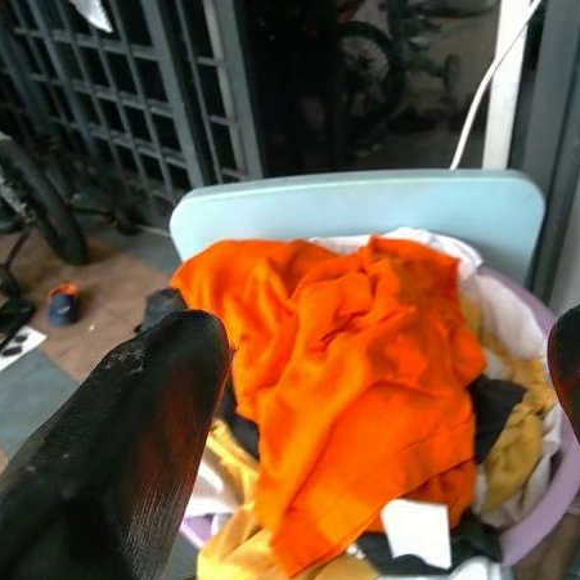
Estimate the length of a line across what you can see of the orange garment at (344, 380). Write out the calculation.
True span ≈ 16.4 cm
Edges: (241, 413), (476, 339)
Apparent span = √((476 - 241)² + (413 - 339)²) = 246 px
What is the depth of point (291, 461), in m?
0.281
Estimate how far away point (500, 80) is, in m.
0.935
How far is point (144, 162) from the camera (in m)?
1.559
